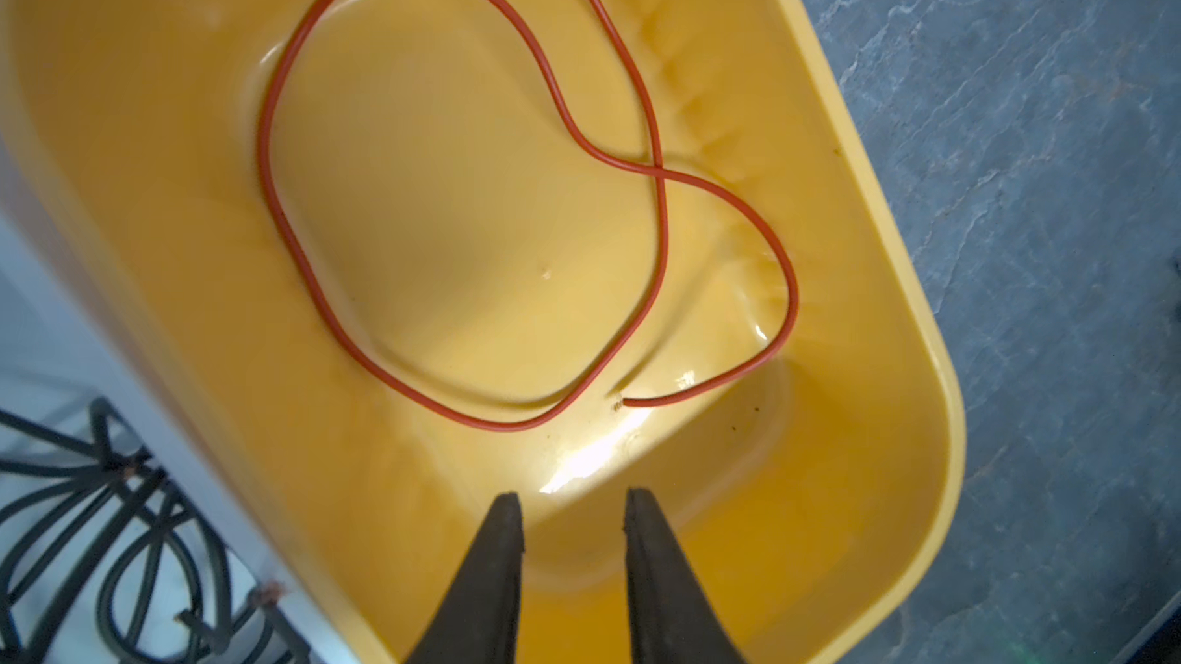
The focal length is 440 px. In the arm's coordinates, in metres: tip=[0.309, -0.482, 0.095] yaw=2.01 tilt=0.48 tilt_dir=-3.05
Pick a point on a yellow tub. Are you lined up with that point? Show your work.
Yellow tub: at (136, 238)
Going straight down, the gripper lands at: (527, 411)
Gap right in the picture ≈ -0.090 m
Gap up in the picture ≈ 0.058 m
Picture right, in the arm's axes = (cos(yaw), sin(yaw)) = (cos(2.01), sin(2.01)) = (-0.425, 0.905)
Picture up, in the arm's axes = (-sin(yaw), cos(yaw)) = (-0.905, -0.425)
Move = gap right × picture right + gap up × picture up = -0.090 × (-0.425, 0.905) + 0.058 × (-0.905, -0.425) = (-0.014, -0.106) m
Goal = tip + move = (0.309, -0.482) + (-0.014, -0.106) = (0.295, -0.588) m
Length of the move = √((-0.014)² + (-0.106)²) = 0.107 m
Lined up (within 0.02 m)? 0.107 ≥ 0.02, so no
